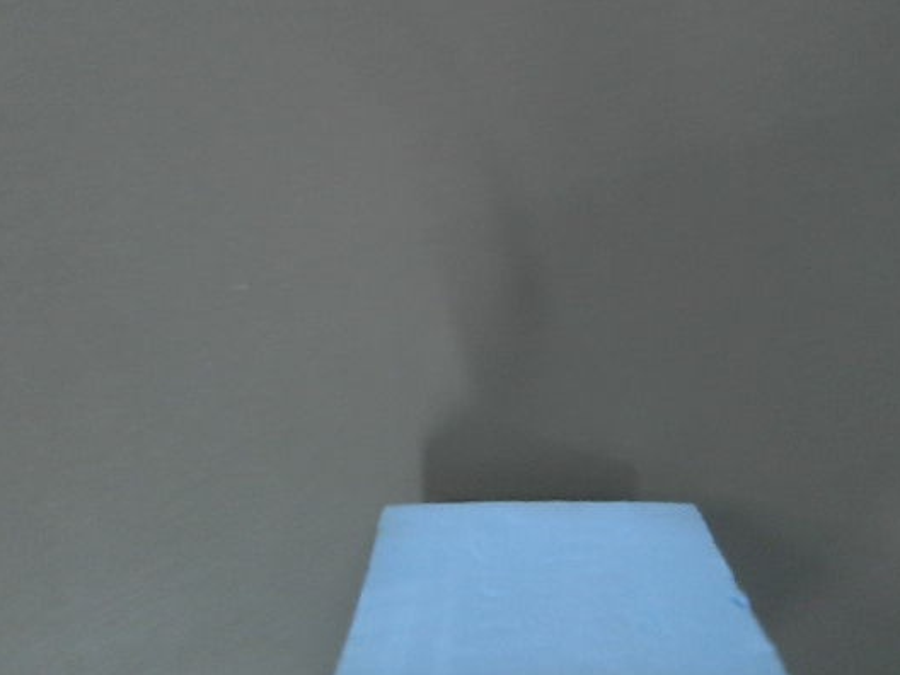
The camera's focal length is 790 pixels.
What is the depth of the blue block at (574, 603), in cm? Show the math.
Actual size: about 6.1 cm
Edge pixels: (358, 603), (747, 603)
Size in pixels = 747 - 358 = 389 px
Depth = focal length * actual size / size in pixels = 790 * 6.1 / 389 = 12.4 cm
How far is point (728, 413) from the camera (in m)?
0.170
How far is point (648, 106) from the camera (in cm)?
15.9
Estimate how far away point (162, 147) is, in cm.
16.3
